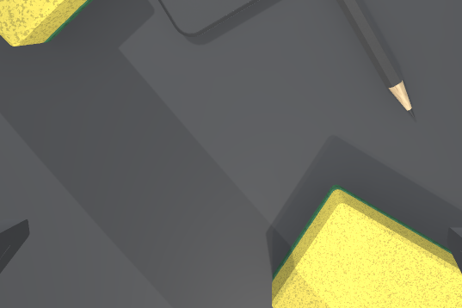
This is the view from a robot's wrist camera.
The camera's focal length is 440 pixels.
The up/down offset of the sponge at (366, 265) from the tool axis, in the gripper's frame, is 3.2 inches down.
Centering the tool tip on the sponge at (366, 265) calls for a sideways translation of 2.2 inches right.
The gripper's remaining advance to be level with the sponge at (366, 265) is 4.3 inches.
